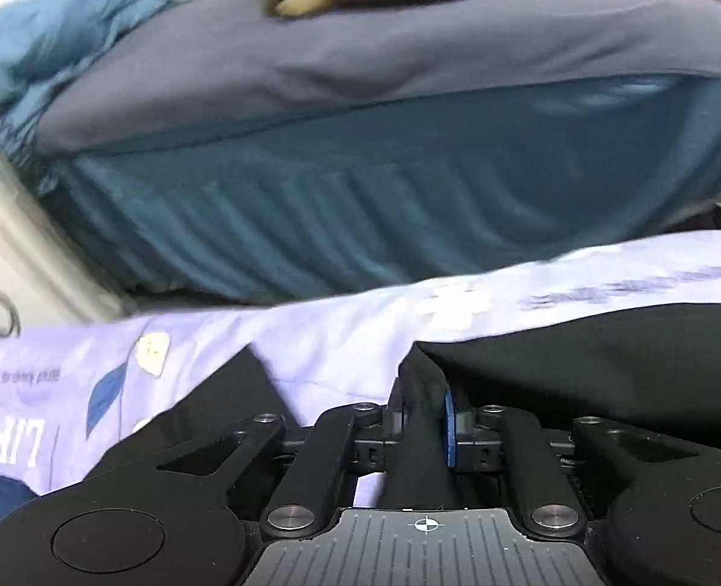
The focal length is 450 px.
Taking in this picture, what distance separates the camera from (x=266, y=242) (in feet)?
3.021

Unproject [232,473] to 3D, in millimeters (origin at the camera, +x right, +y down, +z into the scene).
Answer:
(-25, 34, 78)

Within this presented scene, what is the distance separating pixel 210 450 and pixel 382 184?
0.655 m

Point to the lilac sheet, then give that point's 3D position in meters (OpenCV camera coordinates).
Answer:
(345, 333), at (-0.009, 0.025, 0.276)

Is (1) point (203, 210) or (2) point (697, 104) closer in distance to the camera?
(2) point (697, 104)

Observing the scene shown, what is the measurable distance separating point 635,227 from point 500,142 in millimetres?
258

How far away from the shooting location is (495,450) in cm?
9.3

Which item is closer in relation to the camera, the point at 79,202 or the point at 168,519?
the point at 168,519

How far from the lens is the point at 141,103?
724mm

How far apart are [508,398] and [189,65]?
80.0cm

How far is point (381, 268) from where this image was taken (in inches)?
34.62

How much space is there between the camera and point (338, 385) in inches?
10.03

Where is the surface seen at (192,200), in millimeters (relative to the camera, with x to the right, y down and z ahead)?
(-352, -186, 882)

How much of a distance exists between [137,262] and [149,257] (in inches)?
2.70

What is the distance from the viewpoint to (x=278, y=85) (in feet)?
2.017

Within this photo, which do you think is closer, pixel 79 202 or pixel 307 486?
pixel 307 486

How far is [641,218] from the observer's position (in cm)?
58.4

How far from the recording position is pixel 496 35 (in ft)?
1.550
